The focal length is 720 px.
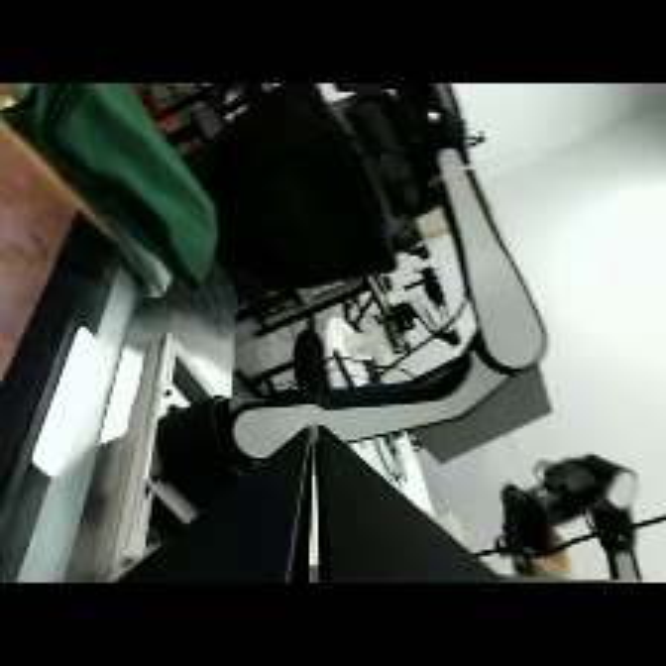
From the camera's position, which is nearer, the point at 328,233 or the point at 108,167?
the point at 108,167

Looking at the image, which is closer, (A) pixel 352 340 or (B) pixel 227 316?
(B) pixel 227 316

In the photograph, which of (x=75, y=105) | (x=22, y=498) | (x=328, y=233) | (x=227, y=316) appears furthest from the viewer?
(x=328, y=233)

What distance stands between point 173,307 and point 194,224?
129mm

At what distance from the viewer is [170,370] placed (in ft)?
2.807

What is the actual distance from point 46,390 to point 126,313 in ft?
0.717

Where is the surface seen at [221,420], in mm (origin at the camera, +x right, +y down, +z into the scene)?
(-93, 80, 750)

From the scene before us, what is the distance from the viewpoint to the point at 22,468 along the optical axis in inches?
22.47

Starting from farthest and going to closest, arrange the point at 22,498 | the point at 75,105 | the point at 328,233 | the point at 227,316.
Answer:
the point at 328,233, the point at 227,316, the point at 75,105, the point at 22,498

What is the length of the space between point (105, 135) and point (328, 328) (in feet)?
3.633

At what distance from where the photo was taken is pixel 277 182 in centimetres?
163.4

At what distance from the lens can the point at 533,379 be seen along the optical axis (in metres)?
1.864

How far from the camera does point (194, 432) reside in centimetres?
73.6

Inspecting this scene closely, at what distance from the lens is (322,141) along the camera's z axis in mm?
1583

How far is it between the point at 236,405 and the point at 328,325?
1138 millimetres

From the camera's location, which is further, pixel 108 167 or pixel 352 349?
pixel 352 349

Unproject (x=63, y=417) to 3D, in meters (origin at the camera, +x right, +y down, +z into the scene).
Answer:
(-0.224, 0.067, 0.650)

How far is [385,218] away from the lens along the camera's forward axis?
166.8 cm

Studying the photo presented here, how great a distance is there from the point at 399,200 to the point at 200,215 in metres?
0.882

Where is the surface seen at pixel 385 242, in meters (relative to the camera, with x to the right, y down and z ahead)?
(0.174, -0.239, 1.669)

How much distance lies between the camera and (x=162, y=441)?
74.9cm

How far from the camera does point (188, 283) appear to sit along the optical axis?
0.950 metres

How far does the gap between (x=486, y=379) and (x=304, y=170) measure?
102.4cm
